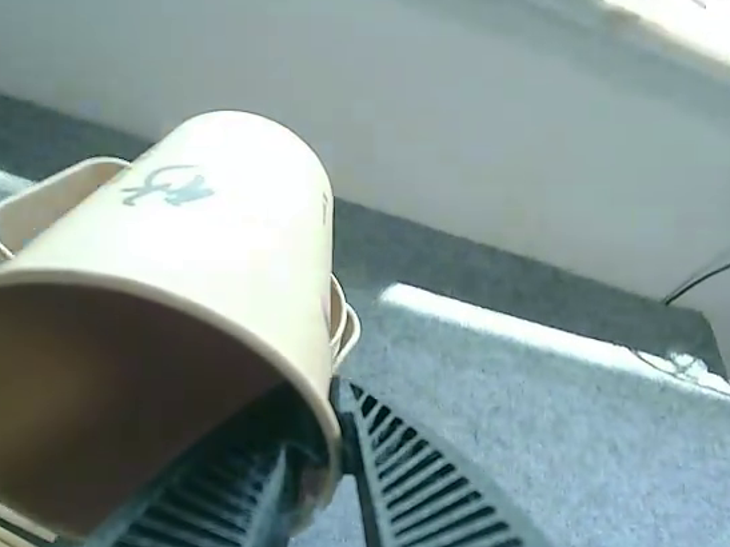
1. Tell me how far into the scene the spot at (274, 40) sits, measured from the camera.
47.1 cm
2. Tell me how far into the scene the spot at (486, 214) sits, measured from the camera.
57.9 cm
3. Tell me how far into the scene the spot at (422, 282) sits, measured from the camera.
53.2 cm
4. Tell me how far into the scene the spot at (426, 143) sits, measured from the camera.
52.7 cm
